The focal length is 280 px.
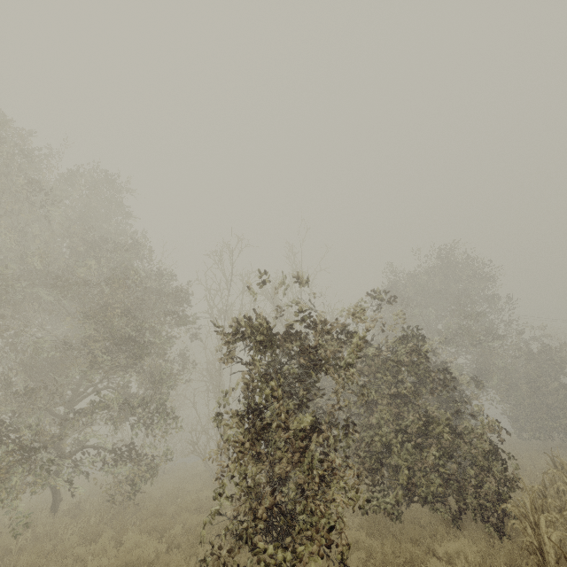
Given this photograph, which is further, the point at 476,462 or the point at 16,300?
the point at 16,300

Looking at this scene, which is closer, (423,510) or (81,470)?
(423,510)

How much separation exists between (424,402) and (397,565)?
4.09m

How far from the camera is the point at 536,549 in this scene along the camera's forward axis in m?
4.66

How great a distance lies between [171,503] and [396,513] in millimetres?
9466

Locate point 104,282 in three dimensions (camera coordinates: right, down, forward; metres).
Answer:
(-6.99, -0.05, 11.04)

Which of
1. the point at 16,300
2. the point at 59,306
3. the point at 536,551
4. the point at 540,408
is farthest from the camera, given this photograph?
the point at 540,408

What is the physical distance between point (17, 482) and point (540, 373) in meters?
25.4

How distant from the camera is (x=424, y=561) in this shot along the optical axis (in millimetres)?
5676

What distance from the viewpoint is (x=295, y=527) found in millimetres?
4816

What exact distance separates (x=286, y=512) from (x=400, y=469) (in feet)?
14.0

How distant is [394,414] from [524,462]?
10426 mm

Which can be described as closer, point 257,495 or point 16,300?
point 257,495

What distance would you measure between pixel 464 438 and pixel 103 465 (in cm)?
1141

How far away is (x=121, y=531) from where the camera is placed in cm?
823

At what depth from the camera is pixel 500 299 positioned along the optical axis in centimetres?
1895

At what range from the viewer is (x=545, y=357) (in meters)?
18.2

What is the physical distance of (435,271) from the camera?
19.7m

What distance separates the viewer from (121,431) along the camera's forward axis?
50.9 ft

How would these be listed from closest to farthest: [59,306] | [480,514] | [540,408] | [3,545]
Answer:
[480,514]
[3,545]
[59,306]
[540,408]

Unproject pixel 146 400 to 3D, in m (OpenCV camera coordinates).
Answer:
(-4.98, 4.24, 10.32)

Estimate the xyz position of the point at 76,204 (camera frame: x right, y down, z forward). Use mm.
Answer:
(-10808, -4143, 14812)

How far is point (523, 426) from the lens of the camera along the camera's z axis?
18281mm
